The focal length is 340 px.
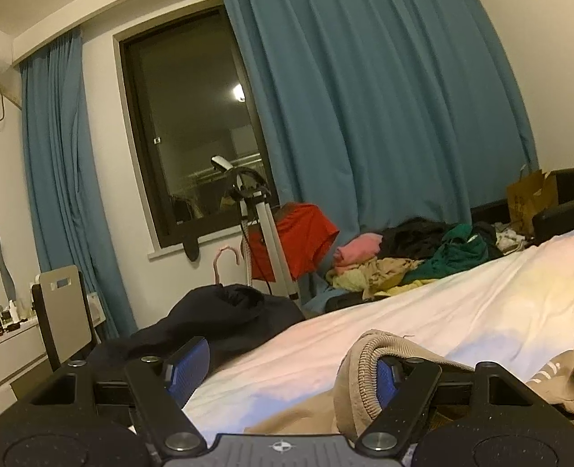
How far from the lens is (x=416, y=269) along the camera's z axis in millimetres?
1242

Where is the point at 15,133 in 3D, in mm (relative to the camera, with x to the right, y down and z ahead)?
(-1642, -656, 1481)

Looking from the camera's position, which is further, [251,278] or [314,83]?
[314,83]

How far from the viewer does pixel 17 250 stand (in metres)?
1.374

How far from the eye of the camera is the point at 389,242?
141.7cm

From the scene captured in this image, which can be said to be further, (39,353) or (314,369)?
(39,353)

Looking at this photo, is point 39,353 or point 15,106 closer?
point 39,353

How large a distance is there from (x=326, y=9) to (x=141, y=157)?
4.428ft

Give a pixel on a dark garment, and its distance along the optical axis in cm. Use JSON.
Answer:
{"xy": [216, 314], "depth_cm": 53.4}

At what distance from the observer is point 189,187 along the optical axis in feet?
5.960

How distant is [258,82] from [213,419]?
1550mm

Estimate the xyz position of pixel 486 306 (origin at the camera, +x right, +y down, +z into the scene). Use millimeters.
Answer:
(340, 117, 489)

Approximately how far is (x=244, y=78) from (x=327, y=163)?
26.96 inches

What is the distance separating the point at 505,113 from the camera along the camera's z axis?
64.02 inches

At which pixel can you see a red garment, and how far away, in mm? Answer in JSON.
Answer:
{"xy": [302, 237], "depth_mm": 1310}

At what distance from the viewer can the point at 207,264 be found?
1.708 m

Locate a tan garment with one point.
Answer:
[567,377]

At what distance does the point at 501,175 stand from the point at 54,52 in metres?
2.828

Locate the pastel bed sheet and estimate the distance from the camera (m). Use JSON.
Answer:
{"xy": [482, 305], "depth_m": 0.502}

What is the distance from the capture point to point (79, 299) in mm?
1217

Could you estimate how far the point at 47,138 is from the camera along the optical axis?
153.8 centimetres
